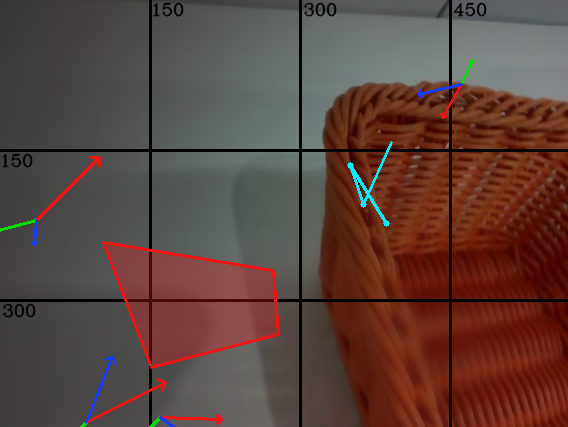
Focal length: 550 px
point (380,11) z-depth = 42cm
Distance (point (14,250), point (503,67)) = 38cm
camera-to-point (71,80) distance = 30cm
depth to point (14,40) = 30cm
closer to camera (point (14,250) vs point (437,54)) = Point (14,250)
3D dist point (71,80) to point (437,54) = 26cm
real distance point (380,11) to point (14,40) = 26cm
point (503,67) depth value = 44cm
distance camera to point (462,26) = 45cm
